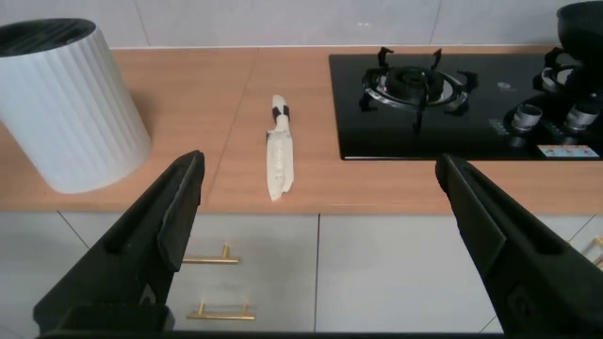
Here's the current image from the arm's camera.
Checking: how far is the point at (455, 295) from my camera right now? 65.3cm.
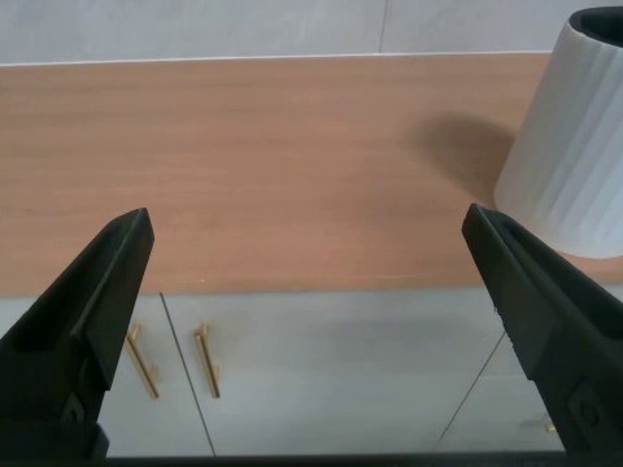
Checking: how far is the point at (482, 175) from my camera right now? 55.3cm.
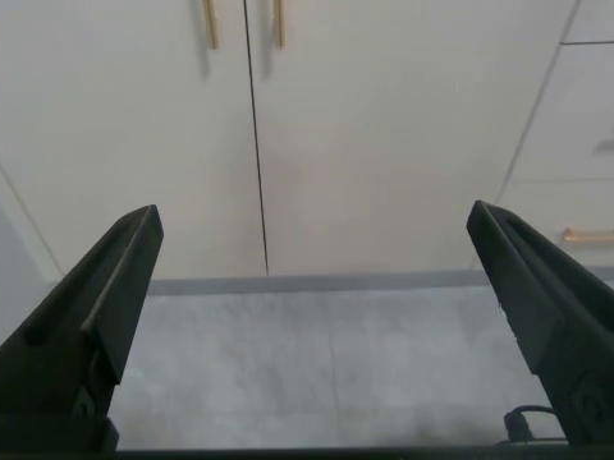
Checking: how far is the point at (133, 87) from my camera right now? 56.8cm.
